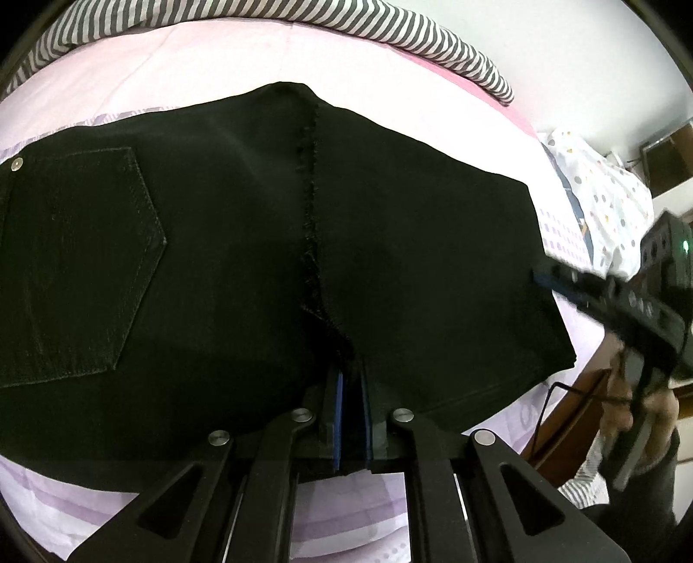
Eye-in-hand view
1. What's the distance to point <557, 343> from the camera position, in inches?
8 in
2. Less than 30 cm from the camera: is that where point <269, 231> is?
Yes
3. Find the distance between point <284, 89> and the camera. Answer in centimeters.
14 cm
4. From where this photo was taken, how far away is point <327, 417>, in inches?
3 in
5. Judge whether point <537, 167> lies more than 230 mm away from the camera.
Yes
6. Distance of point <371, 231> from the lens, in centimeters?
14 cm
